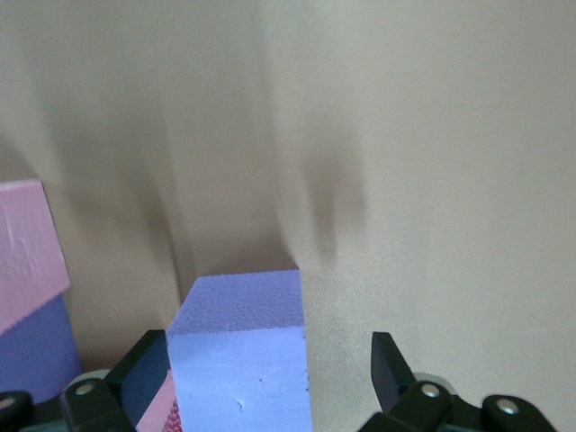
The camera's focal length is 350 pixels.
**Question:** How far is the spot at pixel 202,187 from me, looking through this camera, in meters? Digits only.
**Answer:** 0.188

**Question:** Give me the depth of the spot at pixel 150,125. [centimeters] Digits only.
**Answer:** 17.9

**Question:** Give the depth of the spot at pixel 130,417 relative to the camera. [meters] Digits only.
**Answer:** 0.117

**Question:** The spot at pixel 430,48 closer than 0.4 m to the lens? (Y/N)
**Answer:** Y

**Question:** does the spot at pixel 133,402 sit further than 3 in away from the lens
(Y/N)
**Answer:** Y

